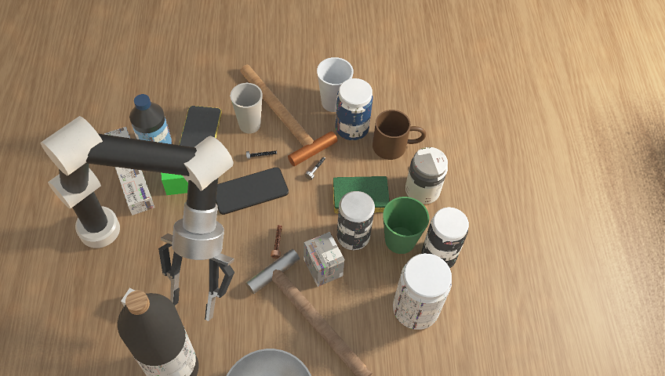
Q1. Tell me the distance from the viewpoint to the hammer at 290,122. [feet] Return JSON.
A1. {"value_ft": 4.8}

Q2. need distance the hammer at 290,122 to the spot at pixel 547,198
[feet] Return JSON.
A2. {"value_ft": 1.8}

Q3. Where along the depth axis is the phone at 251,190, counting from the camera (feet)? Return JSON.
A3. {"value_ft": 4.6}

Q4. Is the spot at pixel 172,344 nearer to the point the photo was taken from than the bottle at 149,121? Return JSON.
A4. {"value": true}

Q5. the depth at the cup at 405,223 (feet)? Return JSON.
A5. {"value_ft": 4.5}

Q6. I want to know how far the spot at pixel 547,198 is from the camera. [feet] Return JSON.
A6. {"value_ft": 4.7}

